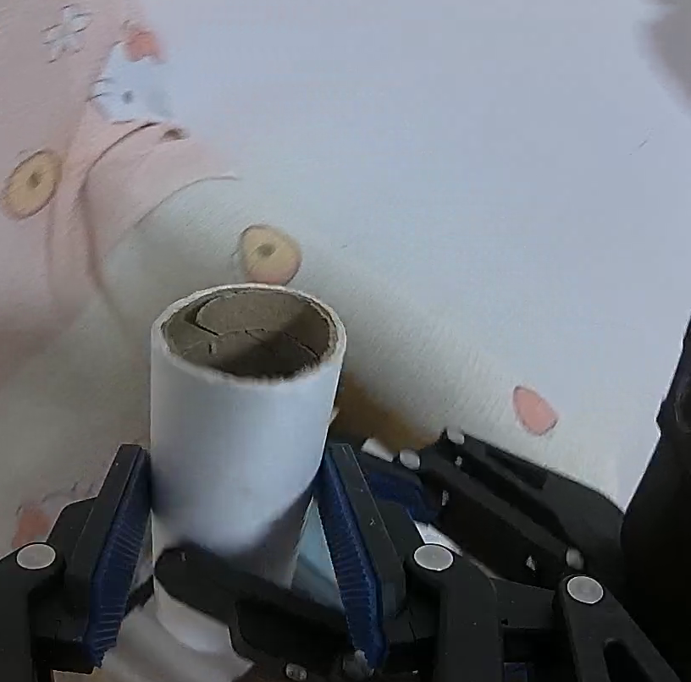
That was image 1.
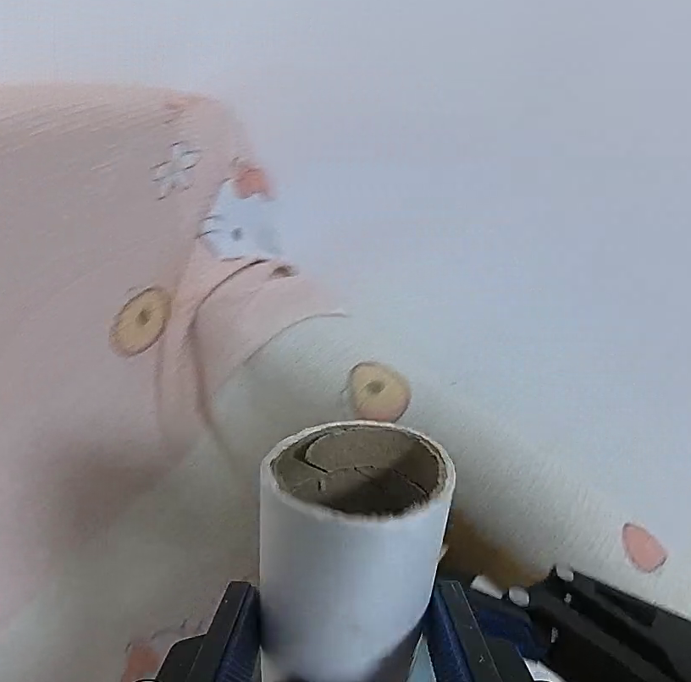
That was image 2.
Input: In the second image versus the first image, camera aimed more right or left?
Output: Left.
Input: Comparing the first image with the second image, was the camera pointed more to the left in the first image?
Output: No.
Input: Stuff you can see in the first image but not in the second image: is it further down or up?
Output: Down.
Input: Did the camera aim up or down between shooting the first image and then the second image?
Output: Up.
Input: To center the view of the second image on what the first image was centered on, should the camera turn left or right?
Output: Right.
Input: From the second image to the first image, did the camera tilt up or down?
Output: Down.
